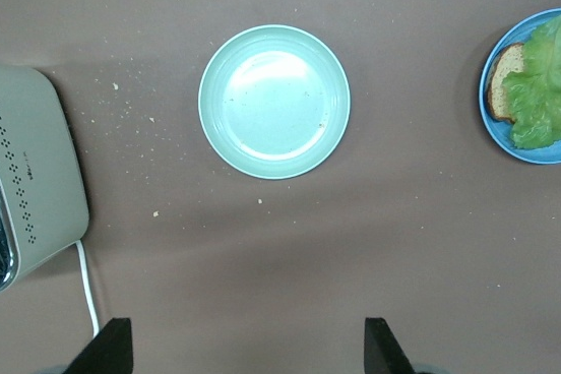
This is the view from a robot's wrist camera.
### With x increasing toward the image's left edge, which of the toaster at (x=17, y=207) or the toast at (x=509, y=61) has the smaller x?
The toast.

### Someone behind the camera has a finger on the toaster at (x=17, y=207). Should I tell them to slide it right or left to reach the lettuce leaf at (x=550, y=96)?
Right.

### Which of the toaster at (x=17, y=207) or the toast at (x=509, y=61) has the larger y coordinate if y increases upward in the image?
The toast.

